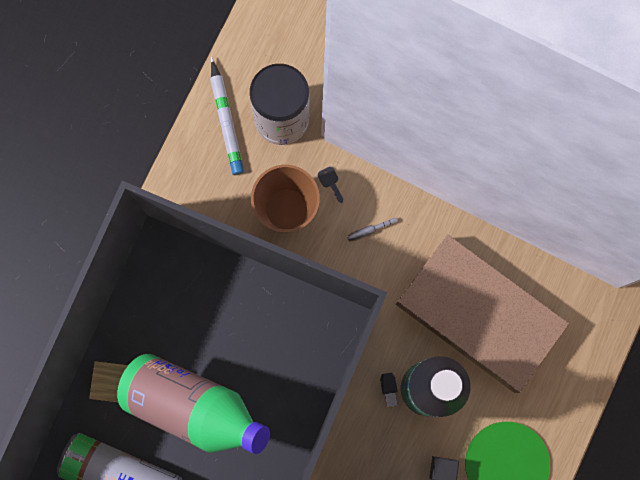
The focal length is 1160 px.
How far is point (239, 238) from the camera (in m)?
1.214
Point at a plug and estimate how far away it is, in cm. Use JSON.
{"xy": [369, 230], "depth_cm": 136.2}
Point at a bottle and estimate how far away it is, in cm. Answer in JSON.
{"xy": [436, 387], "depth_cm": 115.5}
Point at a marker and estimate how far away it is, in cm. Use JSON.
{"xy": [226, 120], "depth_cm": 137.6}
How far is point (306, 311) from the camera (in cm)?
135.6
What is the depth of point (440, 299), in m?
1.325
